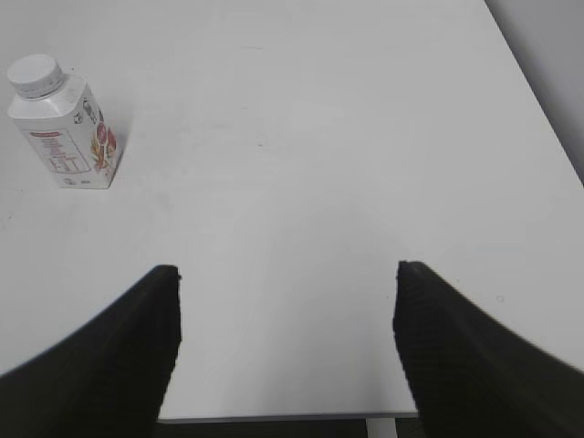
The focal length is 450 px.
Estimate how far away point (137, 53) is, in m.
0.585
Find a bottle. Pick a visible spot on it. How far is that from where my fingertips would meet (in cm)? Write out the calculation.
Where the fingertips would meet: pixel (289, 296), depth ≈ 12.1 cm
Bottle: pixel (70, 137), depth ≈ 39.0 cm
Forward = object depth - fingertip depth = 39.0 - 12.1 = 26.9 cm
Right of the fingertips ≈ -19.2 cm
Down from the fingertips ≈ -8.2 cm
Distance = √(forward² + right² + down²) = √(26.9² + (-19.2)² + (-8.2)²) = 34.1 cm
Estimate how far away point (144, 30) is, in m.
0.617
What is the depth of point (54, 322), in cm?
36.4
